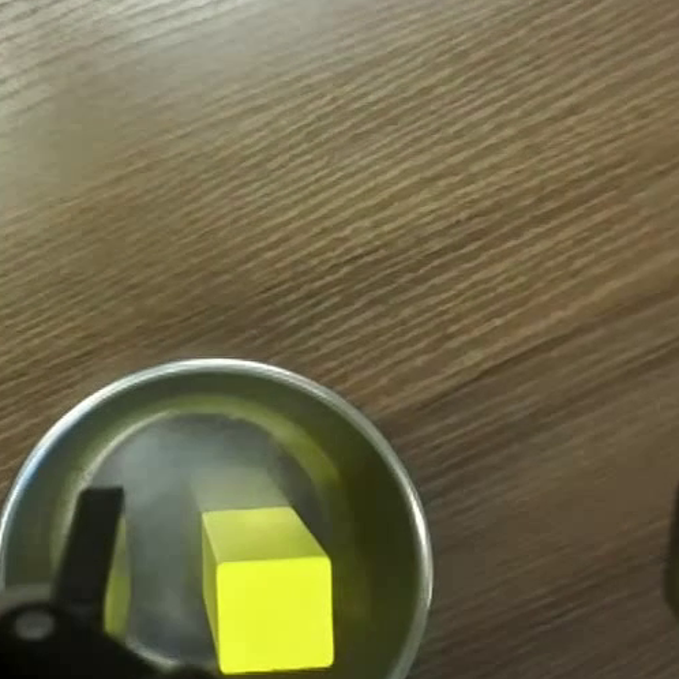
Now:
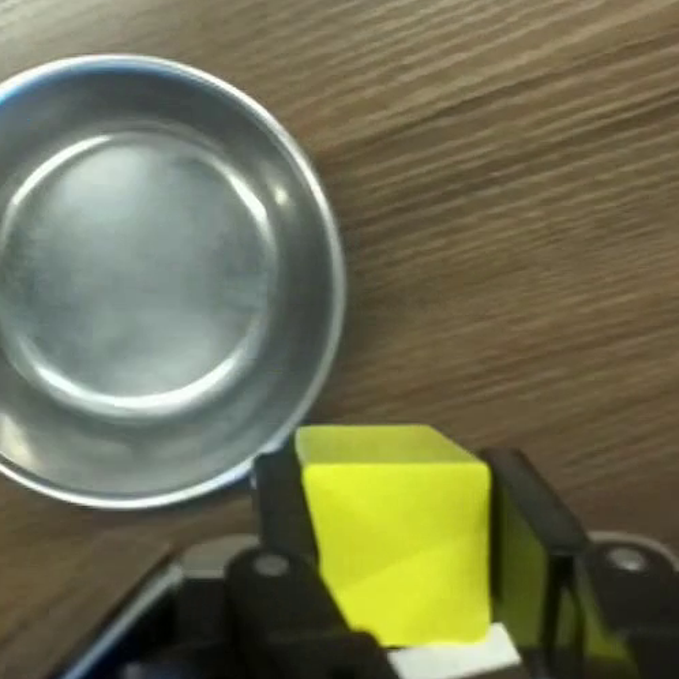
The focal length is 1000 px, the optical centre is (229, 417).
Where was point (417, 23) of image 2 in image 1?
[457, 297]
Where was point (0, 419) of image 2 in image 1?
out of view
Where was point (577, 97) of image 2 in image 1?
[605, 346]
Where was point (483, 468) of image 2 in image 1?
moved
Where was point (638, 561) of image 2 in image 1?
on the gripper
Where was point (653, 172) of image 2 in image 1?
out of view
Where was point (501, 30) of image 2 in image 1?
[531, 296]
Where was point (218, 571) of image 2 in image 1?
on the gripper
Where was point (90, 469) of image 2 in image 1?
out of view
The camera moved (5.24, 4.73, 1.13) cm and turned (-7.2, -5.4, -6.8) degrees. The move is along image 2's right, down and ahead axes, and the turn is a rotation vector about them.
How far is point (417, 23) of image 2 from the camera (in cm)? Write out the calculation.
Same point in image 1: (457, 297)
Lens distortion: small
Without the rotation = (457, 297) rotated by (7.2, 5.4, 6.8) degrees = (586, 197)
Shift in y = 197 - 23 = 174 px
Pixels from centre = 197 - 417 = -220 px
Depth = (focal length * move down - pixels from centre * move ahead) / shift = (1000 * 4.73 - (-220) * 1.13) / 174 = (4730 - (-248.6)) / 174 = 4978.6 / 174 = 28.6 cm
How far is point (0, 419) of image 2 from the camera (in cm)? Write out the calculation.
Same point in image 1: out of view, so can't triangulate
Estimated depth ~ 29.5 cm
